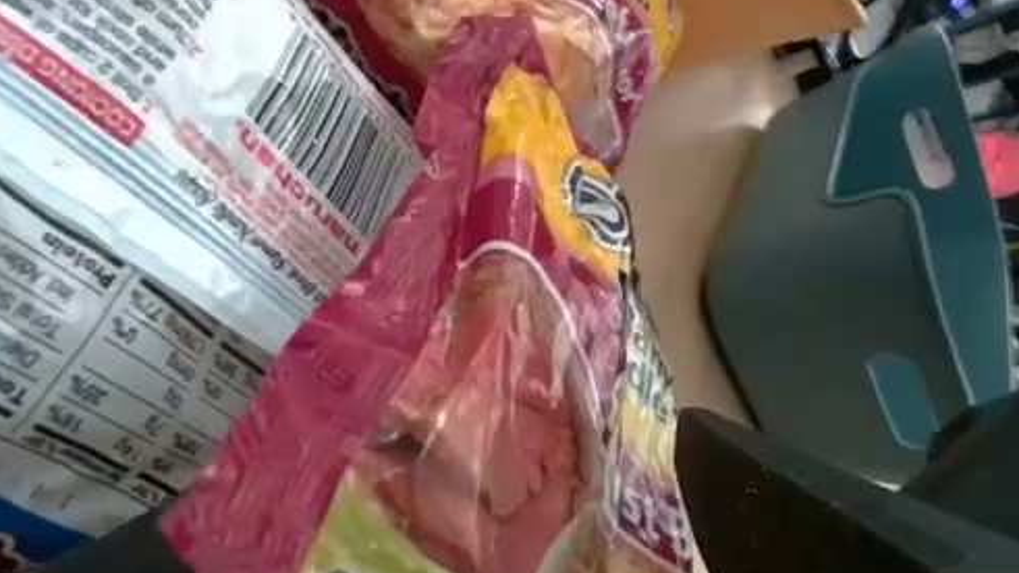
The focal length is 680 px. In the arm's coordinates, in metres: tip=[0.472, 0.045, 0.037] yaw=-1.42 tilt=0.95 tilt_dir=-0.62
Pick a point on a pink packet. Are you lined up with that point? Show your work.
Pink packet: pixel (478, 416)
Where the gripper would land if it went straight down: (489, 455)
Gap right in the image ≈ -0.024 m
Gap up in the image ≈ 0.002 m
Image right, in the arm's axes = (cos(yaw), sin(yaw)) = (cos(-1.42), sin(-1.42)) = (0.150, -0.989)
Image up, in the arm's axes = (-sin(yaw), cos(yaw)) = (0.989, 0.150)
Move = gap right * image right + gap up * image up = -0.024 * (0.150, -0.989) + 0.002 * (0.989, 0.150) = (-0.002, 0.024) m
New position = tip + move = (0.472, 0.045) + (-0.002, 0.024) = (0.470, 0.069) m
Distance to move = sqrt((-0.002)^2 + 0.024^2) = 0.024 m
Lined up (within 0.02 m)? 0.024 >= 0.02, so no
